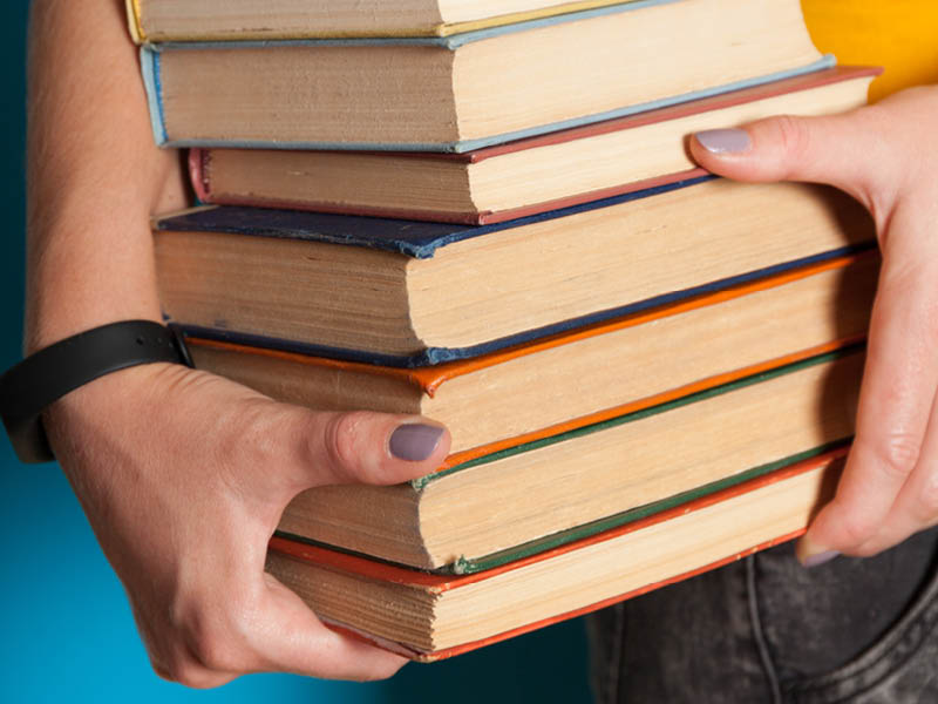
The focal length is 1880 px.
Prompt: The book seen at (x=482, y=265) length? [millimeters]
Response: about 204 mm

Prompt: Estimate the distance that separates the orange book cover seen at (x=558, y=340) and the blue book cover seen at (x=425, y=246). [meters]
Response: about 0.053 m

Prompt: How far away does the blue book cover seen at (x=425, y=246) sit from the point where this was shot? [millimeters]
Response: about 500 mm

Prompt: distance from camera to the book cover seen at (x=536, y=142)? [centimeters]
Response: about 51.9 cm

